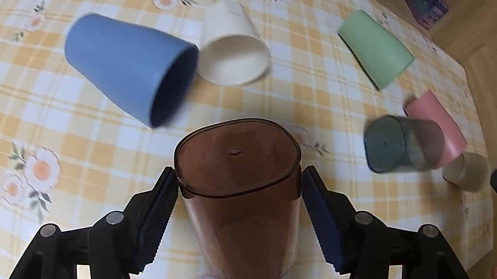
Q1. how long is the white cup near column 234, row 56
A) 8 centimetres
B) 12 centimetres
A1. A) 8 centimetres

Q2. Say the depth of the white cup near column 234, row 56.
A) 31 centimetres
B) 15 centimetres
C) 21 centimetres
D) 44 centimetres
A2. C) 21 centimetres

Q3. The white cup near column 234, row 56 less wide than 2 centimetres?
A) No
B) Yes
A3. A) No

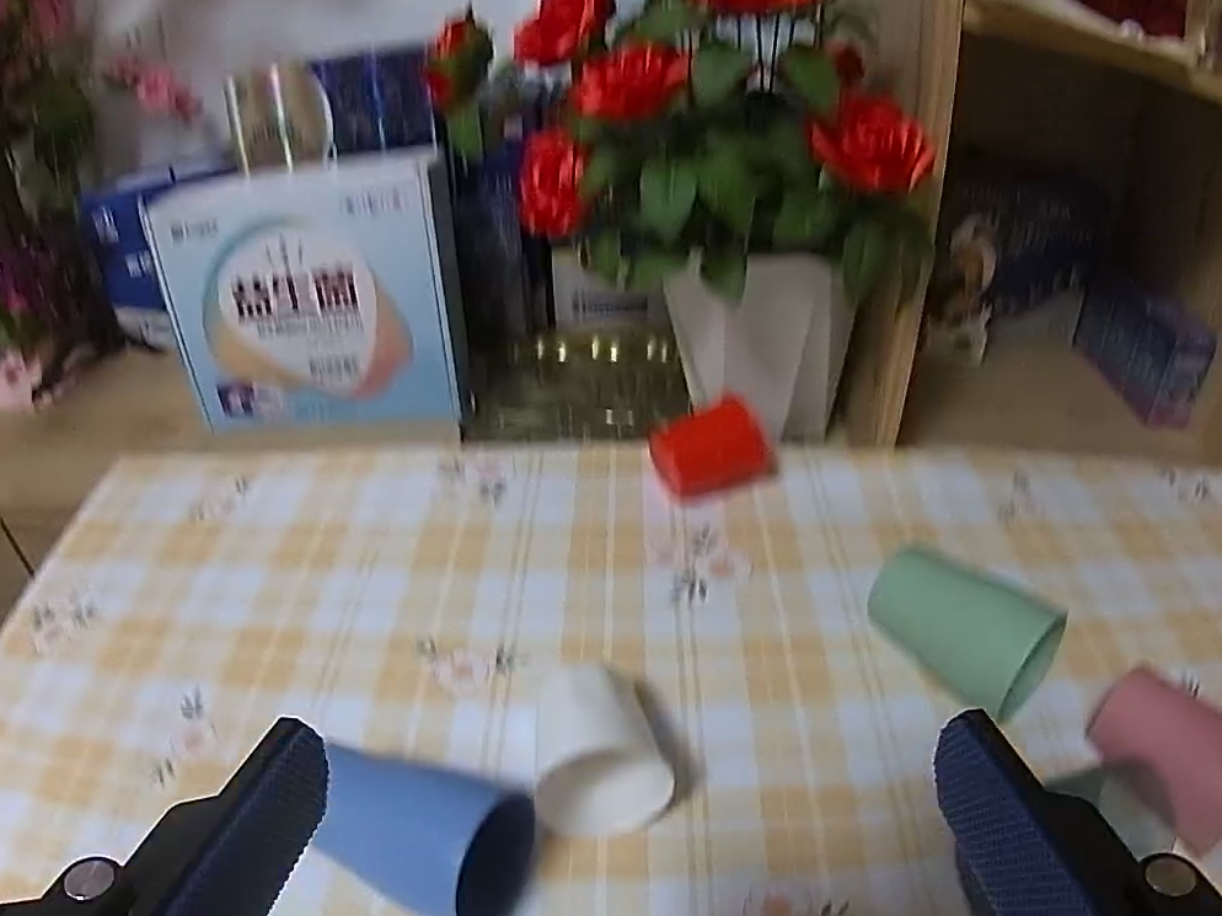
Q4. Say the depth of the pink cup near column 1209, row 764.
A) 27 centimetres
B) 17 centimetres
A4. A) 27 centimetres

